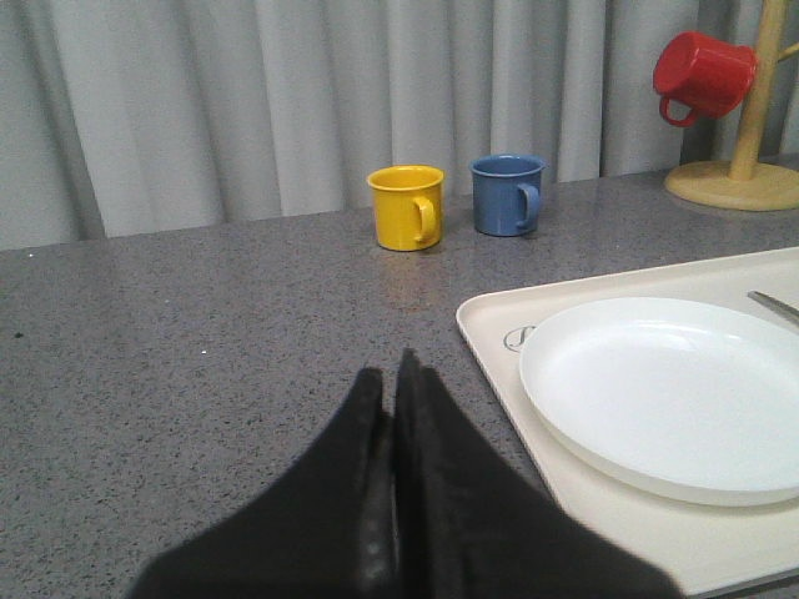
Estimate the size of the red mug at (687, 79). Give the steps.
Actual size ≈ 9.4 cm
Edges: (654, 69), (744, 96)
Apparent size = √((744 - 654)² + (96 - 69)²) = 94 px
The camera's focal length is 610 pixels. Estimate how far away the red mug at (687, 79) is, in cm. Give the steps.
Distance = focal length · actual size / apparent size = 610 · 9.4 / 94 = 61.0 cm
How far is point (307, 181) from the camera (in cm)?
72.3
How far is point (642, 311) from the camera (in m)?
0.448
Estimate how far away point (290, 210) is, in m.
0.733
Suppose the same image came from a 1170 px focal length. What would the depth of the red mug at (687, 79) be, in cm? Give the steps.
Distance = focal length · actual size / apparent size = 1170 · 9.4 / 94 = 117.0 cm
